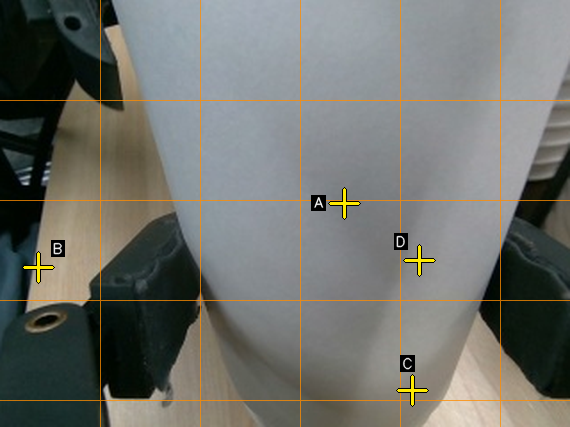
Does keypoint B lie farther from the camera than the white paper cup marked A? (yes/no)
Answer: Yes.
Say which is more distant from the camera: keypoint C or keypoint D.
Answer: Keypoint C.
